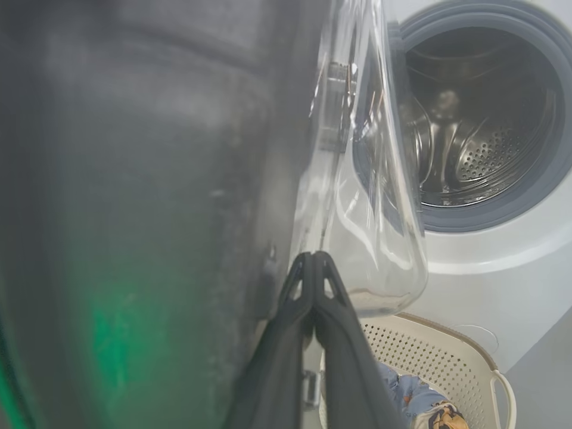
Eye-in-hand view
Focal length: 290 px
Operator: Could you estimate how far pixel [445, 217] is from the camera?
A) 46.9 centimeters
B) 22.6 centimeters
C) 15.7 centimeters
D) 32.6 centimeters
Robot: A
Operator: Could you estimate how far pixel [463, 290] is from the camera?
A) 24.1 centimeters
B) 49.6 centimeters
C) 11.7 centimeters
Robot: B
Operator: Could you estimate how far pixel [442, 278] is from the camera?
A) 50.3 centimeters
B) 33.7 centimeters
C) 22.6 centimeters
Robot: A
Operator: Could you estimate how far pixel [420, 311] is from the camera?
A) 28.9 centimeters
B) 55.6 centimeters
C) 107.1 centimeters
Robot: B
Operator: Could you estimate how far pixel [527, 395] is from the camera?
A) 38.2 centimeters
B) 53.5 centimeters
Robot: B
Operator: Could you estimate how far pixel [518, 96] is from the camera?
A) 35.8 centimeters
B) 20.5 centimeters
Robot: A
